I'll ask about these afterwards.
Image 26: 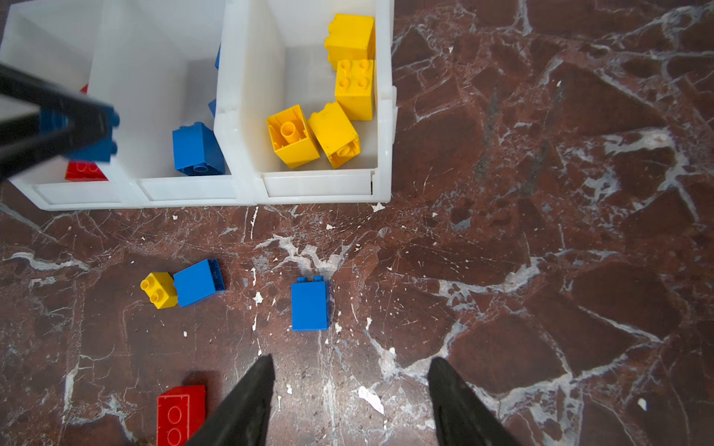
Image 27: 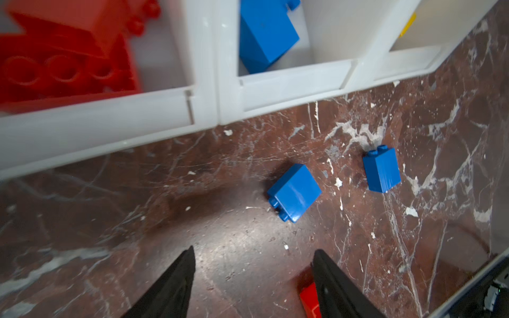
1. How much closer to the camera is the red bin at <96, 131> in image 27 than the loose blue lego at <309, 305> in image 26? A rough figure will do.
134 millimetres.
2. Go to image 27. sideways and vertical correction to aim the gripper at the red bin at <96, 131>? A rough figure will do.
Left: 76 millimetres, up: 60 millimetres.
